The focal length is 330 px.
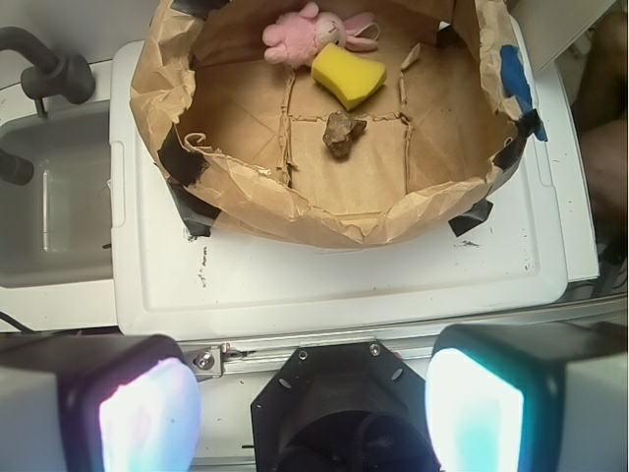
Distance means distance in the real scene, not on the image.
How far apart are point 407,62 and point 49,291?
38.7 centimetres

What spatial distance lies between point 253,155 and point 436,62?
0.188m

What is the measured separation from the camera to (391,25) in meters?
0.283

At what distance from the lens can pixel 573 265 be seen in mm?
274

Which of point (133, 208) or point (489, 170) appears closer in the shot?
point (489, 170)

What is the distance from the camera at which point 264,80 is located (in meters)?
0.293

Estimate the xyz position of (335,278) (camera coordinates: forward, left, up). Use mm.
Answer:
(278, -31, -33)

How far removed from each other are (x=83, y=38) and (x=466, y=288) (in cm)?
42.2

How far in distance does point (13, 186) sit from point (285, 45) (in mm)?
330

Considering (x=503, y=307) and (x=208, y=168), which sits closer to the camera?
(x=208, y=168)

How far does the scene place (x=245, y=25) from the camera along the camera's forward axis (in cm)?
27.2

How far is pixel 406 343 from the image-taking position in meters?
0.270

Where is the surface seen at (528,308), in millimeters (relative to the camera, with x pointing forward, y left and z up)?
(273, -201, -59)

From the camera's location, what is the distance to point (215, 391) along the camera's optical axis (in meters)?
0.276

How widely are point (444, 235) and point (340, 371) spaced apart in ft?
0.474

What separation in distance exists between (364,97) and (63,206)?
13.14 inches

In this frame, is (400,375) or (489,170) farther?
(400,375)

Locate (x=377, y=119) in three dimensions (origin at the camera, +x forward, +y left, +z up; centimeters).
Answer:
(28.5, -7.0, 10.7)

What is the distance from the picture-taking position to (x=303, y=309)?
27.6 centimetres

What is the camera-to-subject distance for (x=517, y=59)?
7.27 inches

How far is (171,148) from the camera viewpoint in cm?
16.4
